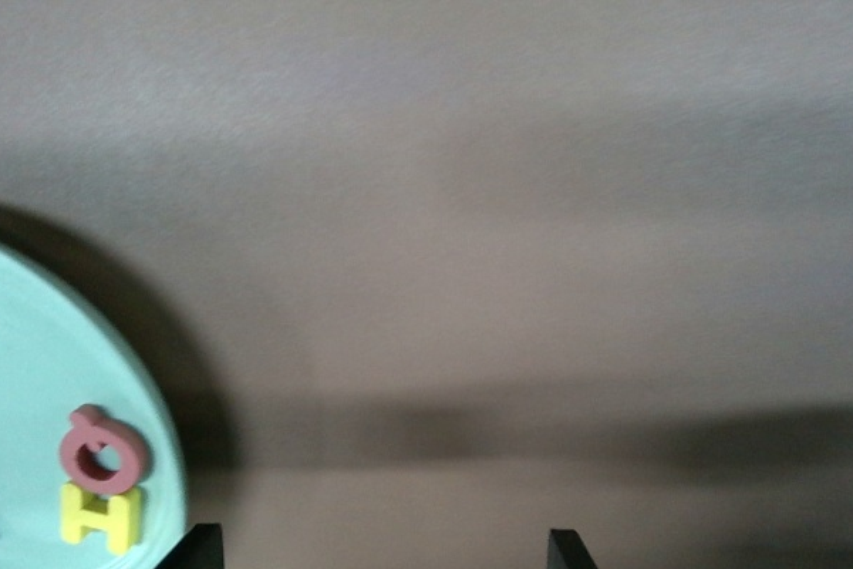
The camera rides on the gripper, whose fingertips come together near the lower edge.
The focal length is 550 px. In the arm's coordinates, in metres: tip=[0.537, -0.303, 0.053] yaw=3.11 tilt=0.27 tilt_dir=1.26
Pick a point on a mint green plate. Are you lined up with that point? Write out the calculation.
Mint green plate: at (41, 354)
Spot straight below the gripper: (406, 451)
Gap right in the image: about -0.141 m
Gap up in the image: about 0.043 m
Image right, in the arm's axes = (cos(yaw), sin(yaw)) = (cos(3.11), sin(3.11)) = (-1.000, 0.032)
Image up, in the arm's axes = (-sin(yaw), cos(yaw)) = (-0.032, -1.000)
Move = gap right * image right + gap up * image up = -0.141 * (-1.000, 0.032) + 0.043 * (-0.032, -1.000) = (0.140, -0.048) m
Target = tip + move = (0.537, -0.303) + (0.140, -0.048) = (0.677, -0.351) m
Distance to move = sqrt(0.140^2 + (-0.048)^2) = 0.148 m
Lined up (within 0.02 m)? 0.148 >= 0.02, so no
